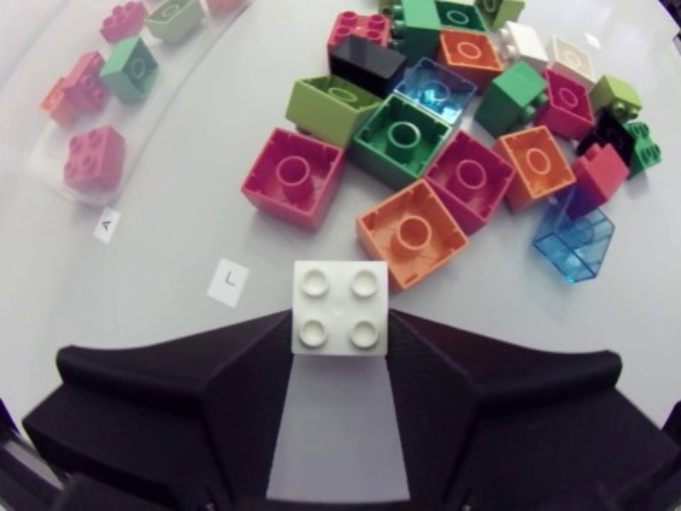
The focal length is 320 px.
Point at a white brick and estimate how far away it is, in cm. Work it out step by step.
Position in the image: (341, 307)
Edges: (292, 308), (388, 308)
Size in the image = 388 - 292 = 96 px
True size ≈ 3.1 cm
Distance from the camera = focal length * true size / size in the image = 320 * 3.1 / 96 = 10.3 cm
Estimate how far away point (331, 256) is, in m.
0.136
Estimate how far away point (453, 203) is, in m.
0.119
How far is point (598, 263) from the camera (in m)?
0.108
